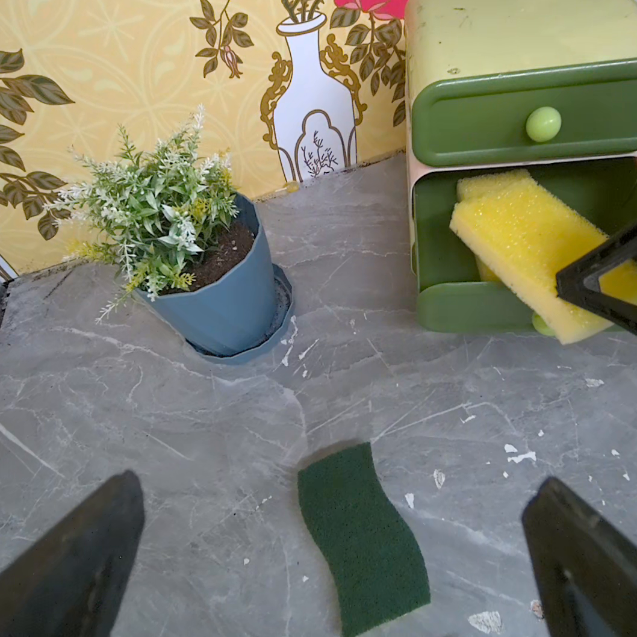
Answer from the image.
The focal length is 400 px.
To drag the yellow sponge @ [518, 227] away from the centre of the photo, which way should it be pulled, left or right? right
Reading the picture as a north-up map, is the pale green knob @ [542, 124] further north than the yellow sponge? yes
